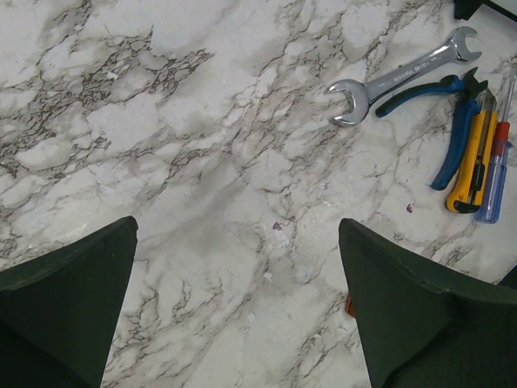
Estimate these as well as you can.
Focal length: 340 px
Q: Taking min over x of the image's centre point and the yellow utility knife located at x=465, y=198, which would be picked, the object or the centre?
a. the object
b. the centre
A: b
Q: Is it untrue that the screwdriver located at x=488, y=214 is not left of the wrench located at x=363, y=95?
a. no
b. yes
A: a
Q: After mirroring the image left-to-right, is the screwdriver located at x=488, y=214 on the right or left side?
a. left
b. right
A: a
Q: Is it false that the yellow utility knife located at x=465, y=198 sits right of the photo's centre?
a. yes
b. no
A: b
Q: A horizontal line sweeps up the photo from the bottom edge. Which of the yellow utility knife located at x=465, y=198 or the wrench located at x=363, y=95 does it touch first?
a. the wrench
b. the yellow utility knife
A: b
